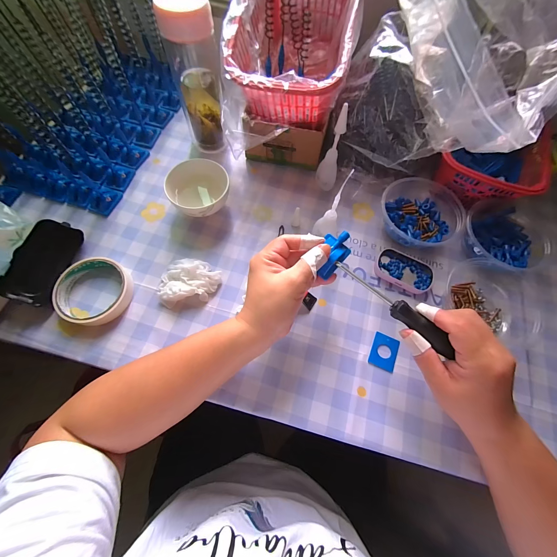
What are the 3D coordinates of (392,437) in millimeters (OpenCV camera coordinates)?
(130, 180, 291)

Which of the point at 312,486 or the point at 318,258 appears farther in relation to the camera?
the point at 312,486

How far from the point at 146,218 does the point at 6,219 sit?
0.155 meters

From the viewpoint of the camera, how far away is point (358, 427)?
29.3 cm

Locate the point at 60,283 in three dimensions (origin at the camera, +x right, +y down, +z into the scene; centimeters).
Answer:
(-27.9, 0.6, 32.6)

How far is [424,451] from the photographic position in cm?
28.6

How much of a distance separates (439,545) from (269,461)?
42.7 centimetres

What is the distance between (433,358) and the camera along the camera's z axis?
0.806ft

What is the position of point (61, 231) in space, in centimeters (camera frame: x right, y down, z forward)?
(-29.2, -6.3, 34.3)

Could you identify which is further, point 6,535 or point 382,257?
point 382,257

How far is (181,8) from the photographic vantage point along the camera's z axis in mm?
290

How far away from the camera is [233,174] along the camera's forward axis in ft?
1.412

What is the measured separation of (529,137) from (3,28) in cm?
62.5

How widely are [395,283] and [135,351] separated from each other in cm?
35.4

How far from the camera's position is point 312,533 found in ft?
0.852

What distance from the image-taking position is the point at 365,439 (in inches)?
11.34

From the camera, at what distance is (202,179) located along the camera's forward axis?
1.241ft

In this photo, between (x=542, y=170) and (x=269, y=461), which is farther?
(x=269, y=461)

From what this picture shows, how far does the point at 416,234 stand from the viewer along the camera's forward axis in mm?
378

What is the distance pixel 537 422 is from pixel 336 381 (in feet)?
0.791

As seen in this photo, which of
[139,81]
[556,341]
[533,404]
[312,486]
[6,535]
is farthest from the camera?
[139,81]

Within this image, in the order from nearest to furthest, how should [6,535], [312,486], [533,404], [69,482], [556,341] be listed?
[6,535], [69,482], [533,404], [556,341], [312,486]

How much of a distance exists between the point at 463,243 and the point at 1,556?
21.72 inches
